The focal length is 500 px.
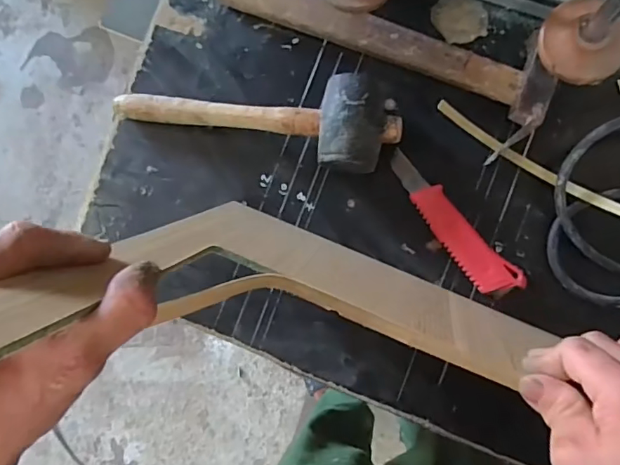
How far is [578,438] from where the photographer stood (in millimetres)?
291

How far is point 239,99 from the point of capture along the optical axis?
1.696 feet

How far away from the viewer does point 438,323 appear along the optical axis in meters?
0.382

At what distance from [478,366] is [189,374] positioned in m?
1.148

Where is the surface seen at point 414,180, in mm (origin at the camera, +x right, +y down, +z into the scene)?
(100, -49, 482)

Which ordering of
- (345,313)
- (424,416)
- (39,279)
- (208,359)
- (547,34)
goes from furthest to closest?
(208,359) → (424,416) → (547,34) → (345,313) → (39,279)

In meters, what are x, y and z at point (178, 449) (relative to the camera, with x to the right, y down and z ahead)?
(-0.355, 0.587, 1.364)

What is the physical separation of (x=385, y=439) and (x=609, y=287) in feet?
3.215

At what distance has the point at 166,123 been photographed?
1.656 feet

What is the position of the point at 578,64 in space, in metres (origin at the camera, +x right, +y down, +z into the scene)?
(0.215, -0.134, 0.401)

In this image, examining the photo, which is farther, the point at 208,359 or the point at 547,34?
the point at 208,359

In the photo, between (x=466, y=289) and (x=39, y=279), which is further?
(x=466, y=289)

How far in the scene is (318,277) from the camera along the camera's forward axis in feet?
1.255

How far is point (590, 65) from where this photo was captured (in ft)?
1.321

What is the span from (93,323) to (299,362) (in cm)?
28.5

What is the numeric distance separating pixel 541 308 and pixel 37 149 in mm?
1444

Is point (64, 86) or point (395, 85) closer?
point (395, 85)

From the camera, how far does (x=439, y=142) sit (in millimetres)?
485

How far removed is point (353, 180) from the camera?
1.612 ft

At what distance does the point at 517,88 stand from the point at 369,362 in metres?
0.289

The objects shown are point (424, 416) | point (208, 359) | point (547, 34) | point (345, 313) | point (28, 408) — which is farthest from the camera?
point (208, 359)

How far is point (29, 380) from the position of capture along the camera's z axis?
8.68 inches

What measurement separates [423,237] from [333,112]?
146 mm
